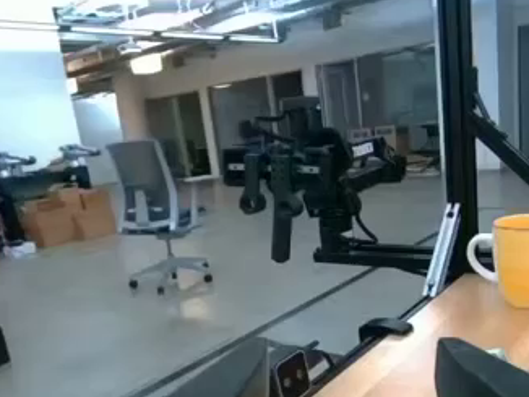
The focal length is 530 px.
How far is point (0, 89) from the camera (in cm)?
496.6
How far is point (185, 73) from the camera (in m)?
5.389
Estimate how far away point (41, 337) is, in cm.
310.9
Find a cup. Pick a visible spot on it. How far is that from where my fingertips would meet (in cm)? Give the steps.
Where the fingertips would meet: pixel (350, 358), depth ≈ 10.9 cm
Cup: pixel (526, 239), depth ≈ 60.3 cm
Forward = object depth - fingertip depth = 60.3 - 10.9 = 49.4 cm
Right of the fingertips ≈ 25.1 cm
Down from the fingertips ≈ -5.3 cm
Total distance = √(forward² + right² + down²) = √(49.4² + 25.1² + (-5.3)²) = 55.7 cm
